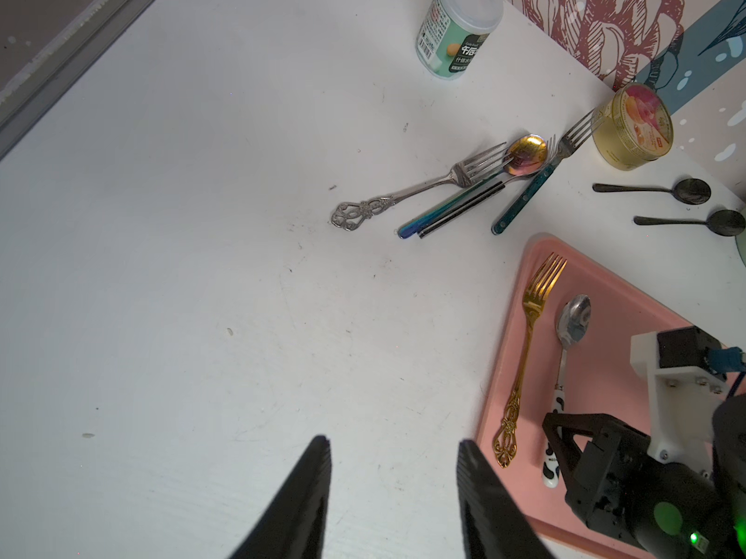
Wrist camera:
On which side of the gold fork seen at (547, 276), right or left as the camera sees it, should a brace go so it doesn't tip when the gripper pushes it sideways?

Right.

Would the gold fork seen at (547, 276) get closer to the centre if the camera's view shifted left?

No.

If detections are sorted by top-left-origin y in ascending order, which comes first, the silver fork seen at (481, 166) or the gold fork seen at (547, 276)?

The silver fork.

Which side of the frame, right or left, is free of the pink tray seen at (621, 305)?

Left.

